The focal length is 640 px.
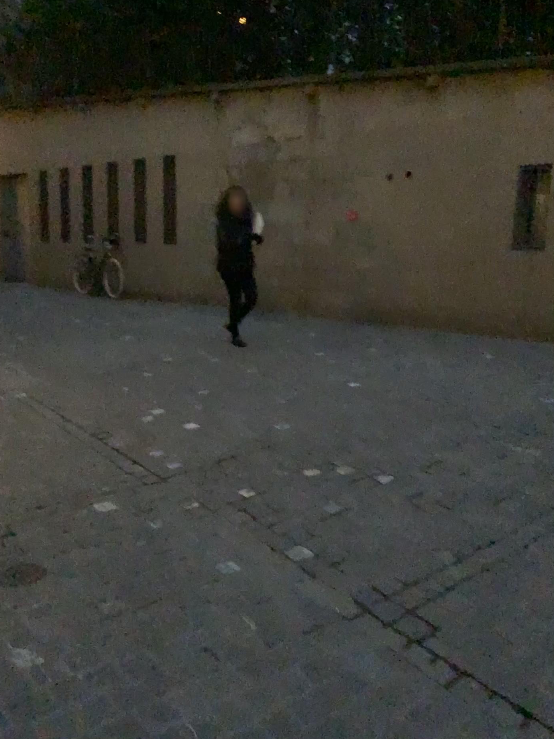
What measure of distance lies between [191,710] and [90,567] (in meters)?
0.94

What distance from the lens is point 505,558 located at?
2.63 meters

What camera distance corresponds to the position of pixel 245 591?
7.91 feet

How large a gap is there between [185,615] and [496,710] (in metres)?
1.03

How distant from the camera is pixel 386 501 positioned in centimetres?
315

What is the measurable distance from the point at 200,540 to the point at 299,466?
3.30 feet

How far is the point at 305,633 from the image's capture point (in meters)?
2.15

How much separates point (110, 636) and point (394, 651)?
3.02 feet

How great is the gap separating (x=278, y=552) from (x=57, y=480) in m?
1.37

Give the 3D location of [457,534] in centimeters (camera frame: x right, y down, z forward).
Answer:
(80, 73, 282)

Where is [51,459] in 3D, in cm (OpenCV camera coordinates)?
(-131, 52, 370)

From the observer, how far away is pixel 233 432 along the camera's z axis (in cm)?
427

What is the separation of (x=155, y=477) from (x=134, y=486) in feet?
0.52

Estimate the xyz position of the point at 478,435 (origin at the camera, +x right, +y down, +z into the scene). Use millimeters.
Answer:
(1295, 427, 4101)

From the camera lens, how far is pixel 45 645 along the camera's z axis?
6.68ft

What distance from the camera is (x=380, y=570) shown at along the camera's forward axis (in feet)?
8.42

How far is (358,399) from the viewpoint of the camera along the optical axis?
498cm

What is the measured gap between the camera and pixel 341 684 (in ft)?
6.24
